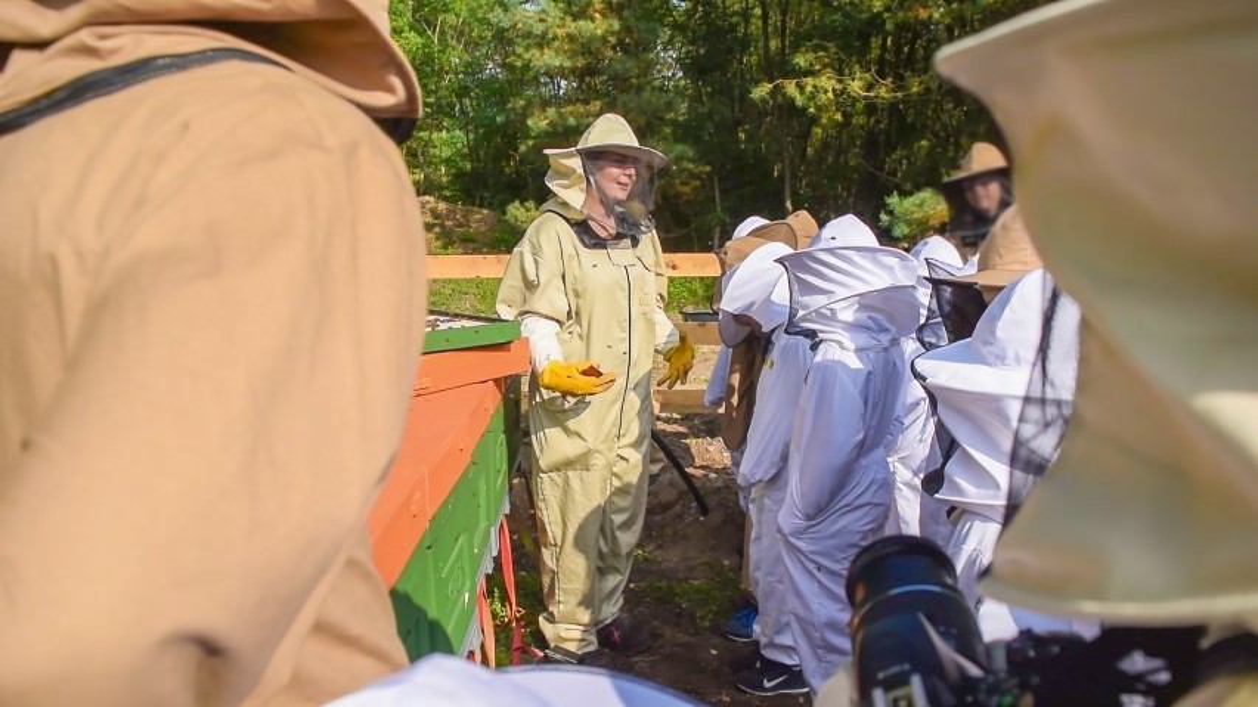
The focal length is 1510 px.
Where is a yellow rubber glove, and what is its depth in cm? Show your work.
Position in the image: (575, 378)
Opposite edges: (538, 375), (614, 381)
Apparent size = √((614 − 538)² + (381 − 375)²) = 76 px
Actual size ≈ 24.0 cm
Distance = focal length × actual size ÷ apparent size = 1510 × 24.0 ÷ 76 = 476.8 cm
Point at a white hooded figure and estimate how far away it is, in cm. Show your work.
Position in the image: (778, 445)
Opposite edges: (761, 653), (827, 223)
Apparent size = √((827 − 761)² + (653 − 223)²) = 435 px
Actual size ≈ 134.4 cm
Distance = focal length × actual size ÷ apparent size = 1510 × 134.4 ÷ 435 = 466.5 cm
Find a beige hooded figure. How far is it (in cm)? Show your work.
Position in the image: (591, 375)
Opposite edges: (586, 659), (600, 118)
Apparent size = √((600 − 586)² + (659 − 118)²) = 541 px
Actual size ≈ 177.1 cm
Distance = focal length × actual size ÷ apparent size = 1510 × 177.1 ÷ 541 = 494.3 cm
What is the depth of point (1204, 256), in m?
2.11
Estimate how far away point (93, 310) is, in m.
2.09
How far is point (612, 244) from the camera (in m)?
4.98
